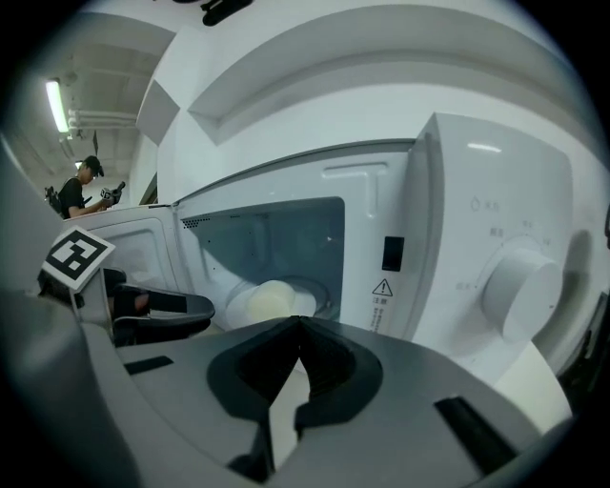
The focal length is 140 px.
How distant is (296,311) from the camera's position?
219 mm

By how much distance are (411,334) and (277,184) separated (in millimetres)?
138

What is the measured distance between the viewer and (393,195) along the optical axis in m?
0.073

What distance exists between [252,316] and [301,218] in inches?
10.32

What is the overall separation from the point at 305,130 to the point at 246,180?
0.365m

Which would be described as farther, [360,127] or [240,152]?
[240,152]

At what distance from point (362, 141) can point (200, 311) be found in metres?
0.205

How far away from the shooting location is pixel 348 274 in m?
0.097

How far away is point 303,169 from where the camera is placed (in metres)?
0.093

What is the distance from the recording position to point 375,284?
0.292ft

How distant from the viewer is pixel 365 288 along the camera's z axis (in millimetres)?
93

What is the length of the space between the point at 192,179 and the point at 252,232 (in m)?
0.387

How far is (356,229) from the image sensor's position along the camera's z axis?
0.287 feet

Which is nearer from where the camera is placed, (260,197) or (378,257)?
(378,257)

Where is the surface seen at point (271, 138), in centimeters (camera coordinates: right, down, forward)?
(-11.1, -34.7, 40.6)

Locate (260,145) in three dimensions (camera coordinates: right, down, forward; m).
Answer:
(-0.152, -0.340, 0.428)

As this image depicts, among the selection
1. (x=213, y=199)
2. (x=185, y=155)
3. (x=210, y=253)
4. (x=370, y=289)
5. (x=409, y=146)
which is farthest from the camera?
(x=185, y=155)

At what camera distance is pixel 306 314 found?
219 millimetres

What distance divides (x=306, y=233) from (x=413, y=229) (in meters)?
0.319

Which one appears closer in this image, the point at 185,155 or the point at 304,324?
the point at 304,324

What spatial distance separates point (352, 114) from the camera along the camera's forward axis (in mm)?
292

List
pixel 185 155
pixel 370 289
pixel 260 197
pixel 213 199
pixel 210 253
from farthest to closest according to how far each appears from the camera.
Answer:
1. pixel 185 155
2. pixel 210 253
3. pixel 213 199
4. pixel 260 197
5. pixel 370 289

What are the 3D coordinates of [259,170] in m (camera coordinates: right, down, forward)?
(-0.037, -0.061, 0.108)
